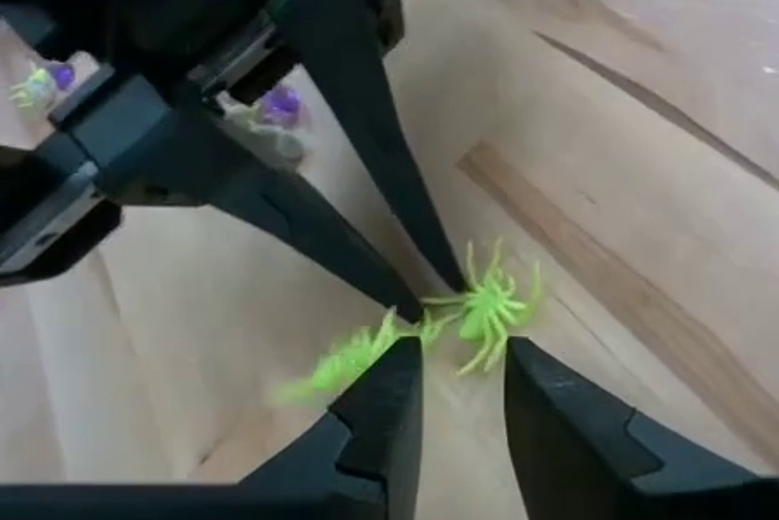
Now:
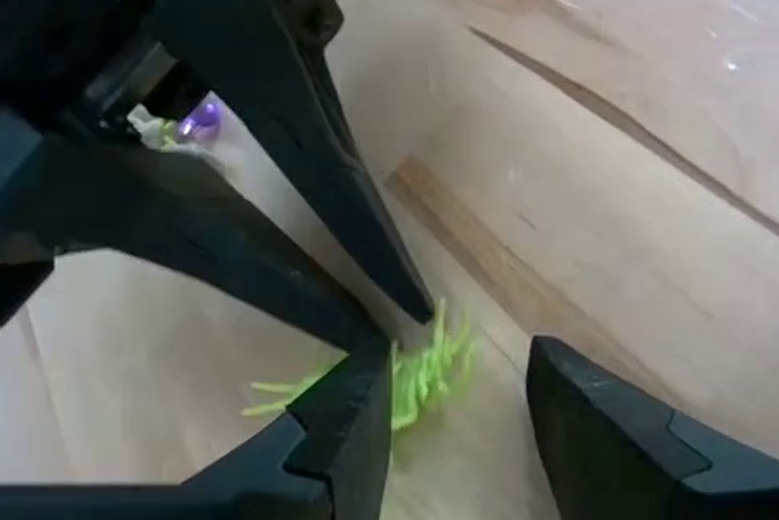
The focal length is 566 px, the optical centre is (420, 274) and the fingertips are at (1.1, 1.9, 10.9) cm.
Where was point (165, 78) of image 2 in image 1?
[255, 68]
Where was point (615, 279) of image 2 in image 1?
[665, 246]
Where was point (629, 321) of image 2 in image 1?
[677, 279]
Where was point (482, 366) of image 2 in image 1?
[546, 317]
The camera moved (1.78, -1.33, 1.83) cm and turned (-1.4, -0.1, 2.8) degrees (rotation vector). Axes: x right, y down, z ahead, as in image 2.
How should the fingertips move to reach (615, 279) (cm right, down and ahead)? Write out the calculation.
Same point in image 1: (665, 246)
Lens distortion: small
Without the rotation = (665, 246) rotated by (1.4, 0.1, -2.8) degrees = (665, 220)
Parallax in y = 220 - 279 = -59 px
Pixels from centre = 220 - 274 = -54 px
Depth = (focal length × move down - pixels from centre × move ahead) / parallax = (566 × (-1.33) - (-54) × 1.83) / (-59) = (-752.78 - (-98.82)) / (-59) = -653.96 / (-59) = 11.1 cm
Right of the camera = (x - centre x) × depth / focal length = (615 - 420) × 11.1 / 566 = 3.8 cm
Down from the camera = (y - centre y) × depth / focal length = (279 - 274) × 11.1 / 566 = 0.1 cm
Offset = (right, down, depth) - fingertips = (3.8, 0.1, 11.1) - (1.1, 1.9, 10.9) = (2.7, -1.8, 0.2) cm
If I closed now, would that point be between the fingertips? maybe
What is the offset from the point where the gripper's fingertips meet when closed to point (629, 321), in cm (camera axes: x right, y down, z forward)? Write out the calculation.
Same point in image 1: (677, 279)
Lens distortion: small
Without the rotation = (677, 279) rotated by (1.4, 0.1, -2.8) degrees = (678, 253)
Parallax in y = 253 - 321 = -68 px
Pixels from centre = 253 - 274 = -21 px
Depth = (focal length × move down - pixels from centre × move ahead) / parallax = (566 × (-1.33) - (-21) × 1.83) / (-68) = (-752.78 - (-38.43)) / (-68) = -714.35 / (-68) = 10.5 cm
Right of the camera = (x - centre x) × depth / focal length = (629 - 420) × 10.5 / 566 = 3.9 cm
Down from the camera = (y - centre y) × depth / focal length = (321 - 274) × 10.5 / 566 = 0.9 cm
Offset = (right, down, depth) - fingertips = (3.9, 0.9, 10.5) - (1.1, 1.9, 10.9) = (2.8, -1.0, -0.4) cm
If I closed now, would that point be between the fingertips? maybe
